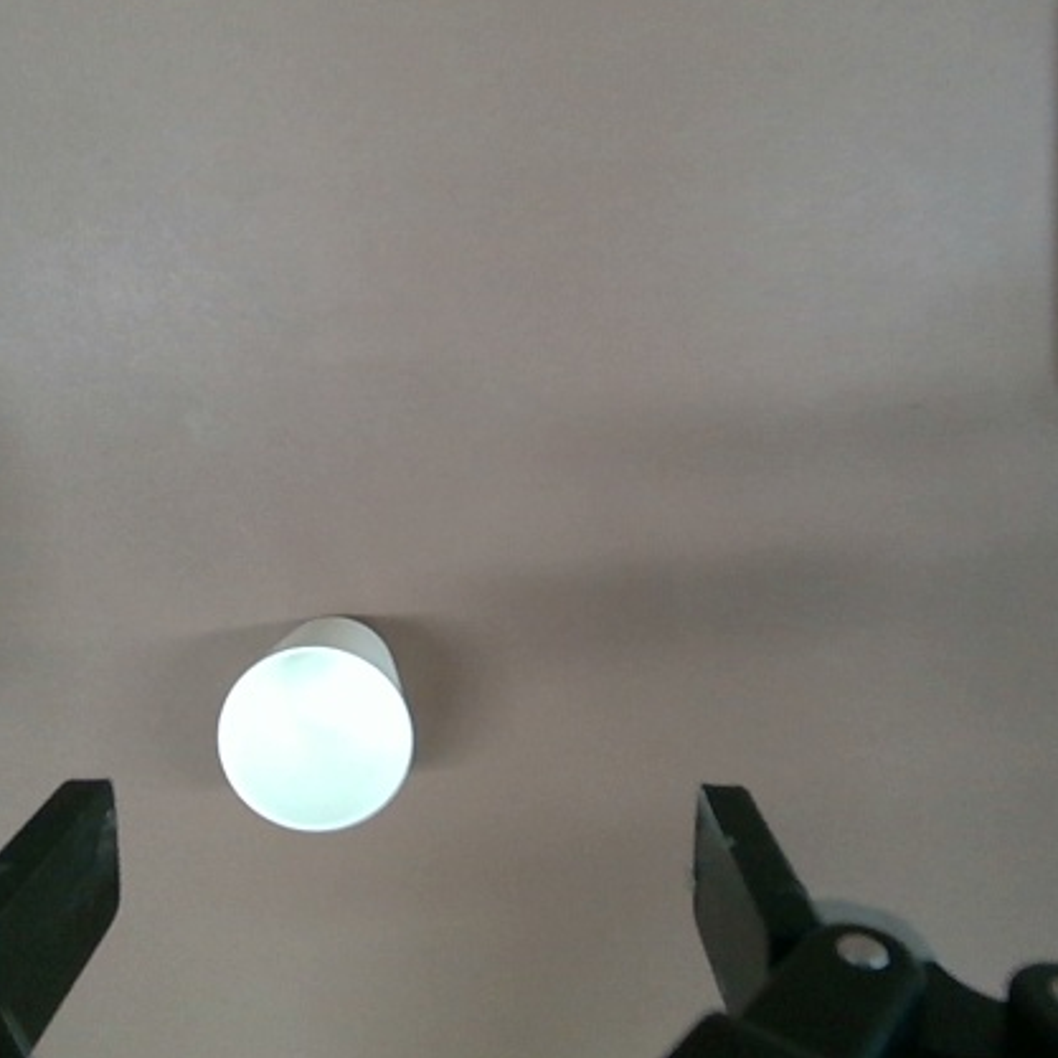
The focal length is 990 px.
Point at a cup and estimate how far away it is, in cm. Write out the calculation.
Pixel: (315, 731)
Endpoints: (244, 801), (395, 669)
Size in the image = √((395 - 244)² + (801 - 669)²) = 201 px
True size ≈ 8.0 cm
Distance from the camera = focal length · true size / size in the image = 990 · 8.0 / 201 = 39.4 cm
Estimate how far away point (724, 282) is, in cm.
45.9
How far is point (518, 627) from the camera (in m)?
0.475
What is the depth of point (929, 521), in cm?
47.7
